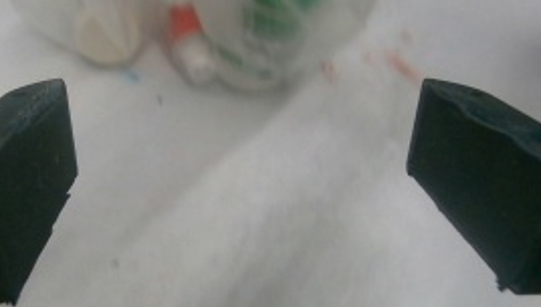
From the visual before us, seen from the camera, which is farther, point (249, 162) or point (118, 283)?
point (249, 162)

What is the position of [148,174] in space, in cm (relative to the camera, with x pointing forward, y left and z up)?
(18.0, 5.1, -0.9)

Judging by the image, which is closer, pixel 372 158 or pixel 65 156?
pixel 65 156

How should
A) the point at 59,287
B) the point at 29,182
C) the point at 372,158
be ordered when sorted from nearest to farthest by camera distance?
the point at 29,182
the point at 59,287
the point at 372,158

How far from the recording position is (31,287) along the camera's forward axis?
0.469 ft

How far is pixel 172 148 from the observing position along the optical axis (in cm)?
19.0

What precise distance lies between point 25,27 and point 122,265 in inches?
5.83

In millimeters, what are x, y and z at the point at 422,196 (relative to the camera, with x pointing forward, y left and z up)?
(200, -65, -19)

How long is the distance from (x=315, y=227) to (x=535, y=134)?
108mm

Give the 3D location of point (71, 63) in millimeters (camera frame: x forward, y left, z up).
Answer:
(209, 100, 45)

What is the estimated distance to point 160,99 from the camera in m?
0.21

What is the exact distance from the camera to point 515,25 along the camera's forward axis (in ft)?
1.02

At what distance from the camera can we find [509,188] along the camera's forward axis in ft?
0.27

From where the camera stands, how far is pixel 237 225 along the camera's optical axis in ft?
0.57

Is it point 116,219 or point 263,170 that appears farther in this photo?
point 263,170

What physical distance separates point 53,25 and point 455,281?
0.721 feet

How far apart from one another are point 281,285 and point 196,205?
45 millimetres

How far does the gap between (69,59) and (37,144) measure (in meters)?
0.15

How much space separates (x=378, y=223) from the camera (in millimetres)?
187

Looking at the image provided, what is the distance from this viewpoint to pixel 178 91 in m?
0.21

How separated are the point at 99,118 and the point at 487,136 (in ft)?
0.53

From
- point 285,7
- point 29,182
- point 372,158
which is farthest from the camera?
point 372,158

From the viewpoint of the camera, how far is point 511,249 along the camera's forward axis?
0.08 meters
